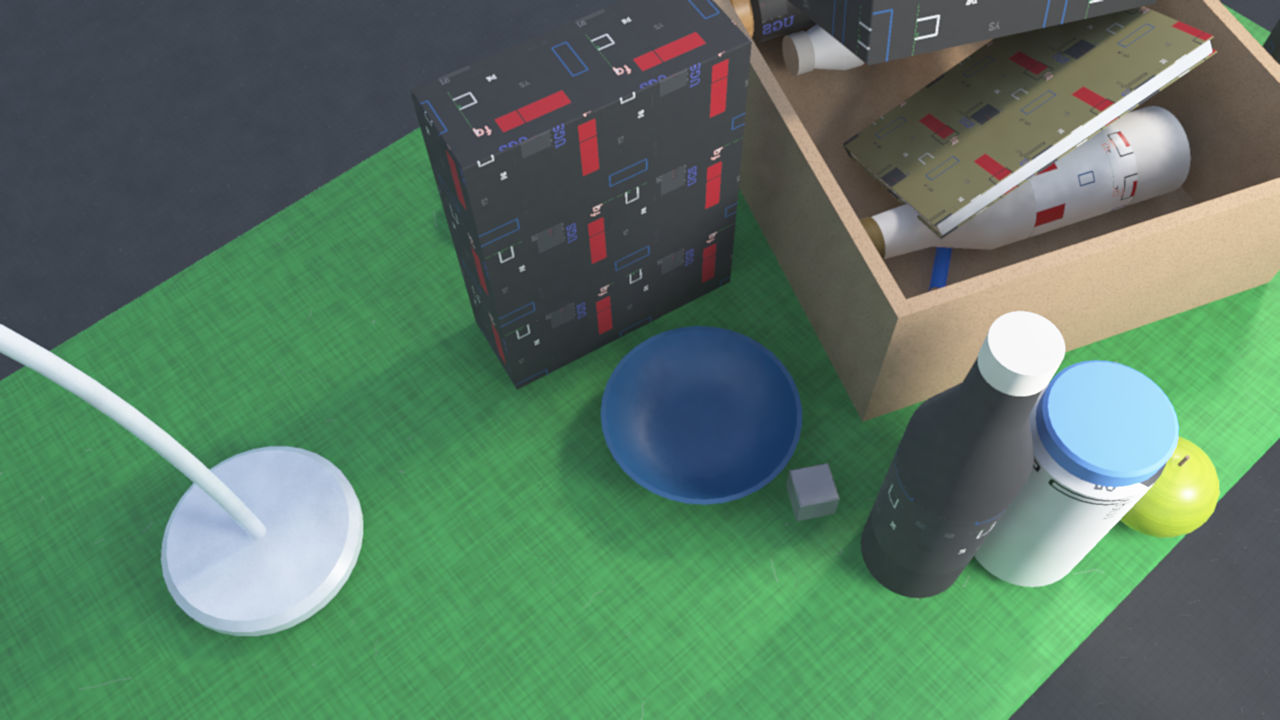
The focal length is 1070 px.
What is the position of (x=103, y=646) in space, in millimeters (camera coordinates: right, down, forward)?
(-305, 163, 607)

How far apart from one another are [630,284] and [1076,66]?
319 mm

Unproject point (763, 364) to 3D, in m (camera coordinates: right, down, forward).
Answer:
(0.077, 0.003, 0.667)

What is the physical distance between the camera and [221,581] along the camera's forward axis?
0.606 meters

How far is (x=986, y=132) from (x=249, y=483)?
0.508 metres

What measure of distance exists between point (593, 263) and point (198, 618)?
299mm

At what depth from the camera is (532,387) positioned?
0.687 meters

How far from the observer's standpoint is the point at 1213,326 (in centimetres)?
69.9

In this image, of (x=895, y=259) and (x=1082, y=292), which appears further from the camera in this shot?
(x=895, y=259)

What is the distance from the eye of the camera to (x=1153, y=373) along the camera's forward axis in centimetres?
68.2

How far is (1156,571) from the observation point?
4.114 ft

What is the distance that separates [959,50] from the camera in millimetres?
828

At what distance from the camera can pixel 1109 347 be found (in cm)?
69.3

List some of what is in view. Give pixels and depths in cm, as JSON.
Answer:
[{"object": "bottle", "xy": [1061, 189], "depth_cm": 68.6}]

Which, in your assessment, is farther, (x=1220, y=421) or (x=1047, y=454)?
(x=1220, y=421)

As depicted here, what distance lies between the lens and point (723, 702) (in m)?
0.584

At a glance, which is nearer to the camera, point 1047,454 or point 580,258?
point 1047,454

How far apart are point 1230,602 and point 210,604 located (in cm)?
112.9
